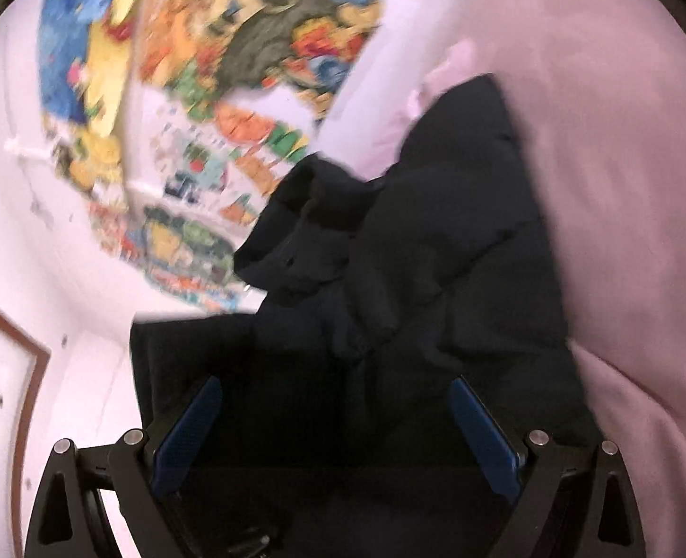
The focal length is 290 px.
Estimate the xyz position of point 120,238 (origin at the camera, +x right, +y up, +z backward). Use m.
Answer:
(-0.691, 0.135, -0.706)

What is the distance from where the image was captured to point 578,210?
3.65 inches

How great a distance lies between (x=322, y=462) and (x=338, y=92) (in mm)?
446

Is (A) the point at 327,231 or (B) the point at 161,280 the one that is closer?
(A) the point at 327,231

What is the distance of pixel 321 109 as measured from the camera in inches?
15.37

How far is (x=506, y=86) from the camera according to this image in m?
0.132

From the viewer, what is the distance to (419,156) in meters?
0.179

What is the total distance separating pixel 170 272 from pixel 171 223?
0.847 ft

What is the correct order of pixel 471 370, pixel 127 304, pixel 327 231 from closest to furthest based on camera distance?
pixel 471 370 → pixel 327 231 → pixel 127 304

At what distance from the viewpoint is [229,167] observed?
487 mm

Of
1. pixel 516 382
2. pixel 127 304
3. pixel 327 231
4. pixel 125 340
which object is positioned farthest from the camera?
pixel 125 340

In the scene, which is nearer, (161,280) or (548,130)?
(548,130)

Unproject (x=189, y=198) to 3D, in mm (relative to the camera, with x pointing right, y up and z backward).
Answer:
(-335, 181, -558)

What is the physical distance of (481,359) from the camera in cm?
11.7

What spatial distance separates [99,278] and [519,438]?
1473 millimetres

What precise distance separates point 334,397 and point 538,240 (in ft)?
0.565

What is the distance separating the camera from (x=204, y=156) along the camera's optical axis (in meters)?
0.471

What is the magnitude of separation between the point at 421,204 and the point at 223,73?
0.398 meters

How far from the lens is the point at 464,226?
0.135 metres

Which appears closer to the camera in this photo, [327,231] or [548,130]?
[548,130]

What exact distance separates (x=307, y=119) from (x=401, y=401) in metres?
0.418

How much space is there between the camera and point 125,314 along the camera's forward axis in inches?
49.34

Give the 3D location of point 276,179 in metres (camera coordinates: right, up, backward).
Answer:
(-0.119, 0.182, -0.499)
